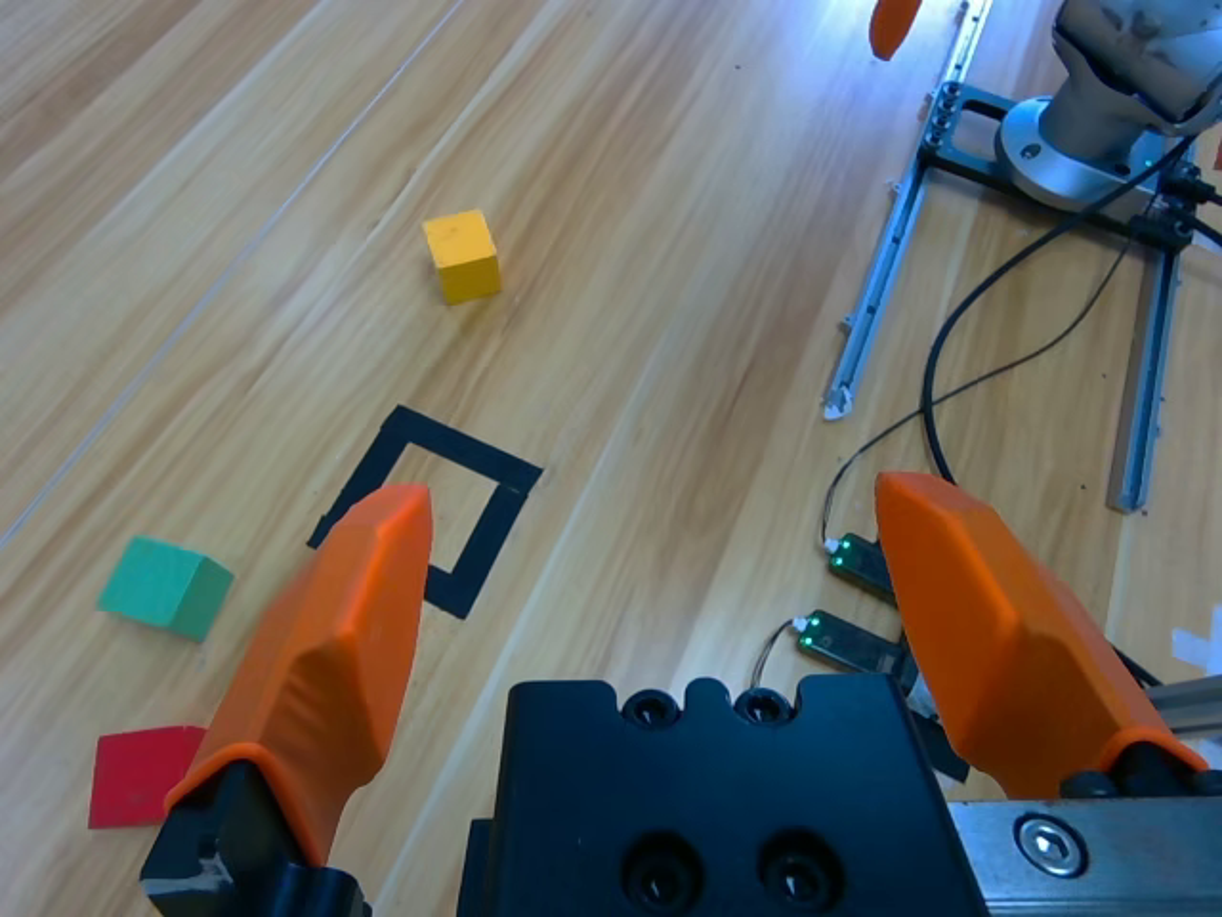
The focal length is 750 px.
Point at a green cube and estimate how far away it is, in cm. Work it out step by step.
Location: (172, 587)
Edge pixels: (153, 626), (179, 548)
Span in the image = √((179 - 153)² + (626 - 548)²) = 82 px
Actual span ≈ 4.0 cm
Depth = focal length · actual span / span in the image = 750 · 4.0 / 82 = 36.6 cm
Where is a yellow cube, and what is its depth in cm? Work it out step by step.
Location: (461, 239)
Edge pixels: (453, 214), (474, 297)
Span in the image = √((474 - 453)² + (297 - 214)²) = 86 px
Actual span ≈ 5.4 cm
Depth = focal length · actual span / span in the image = 750 · 5.4 / 86 = 47.1 cm
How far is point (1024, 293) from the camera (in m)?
0.54
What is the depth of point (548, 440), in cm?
46.9
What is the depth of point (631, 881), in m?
0.06
